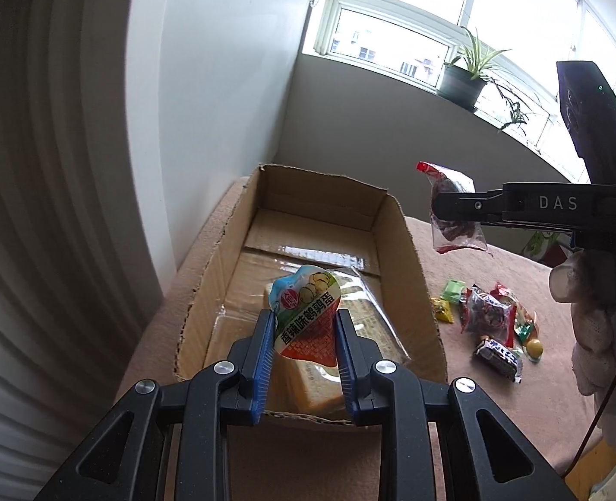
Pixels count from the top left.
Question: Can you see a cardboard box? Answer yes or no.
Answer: Yes.

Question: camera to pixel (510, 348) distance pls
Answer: About 23.1 cm.

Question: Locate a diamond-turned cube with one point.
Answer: Not visible.

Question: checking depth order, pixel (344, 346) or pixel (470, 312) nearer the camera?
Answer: Pixel (344, 346).

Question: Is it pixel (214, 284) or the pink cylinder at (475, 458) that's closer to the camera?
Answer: No pink cylinder in this image.

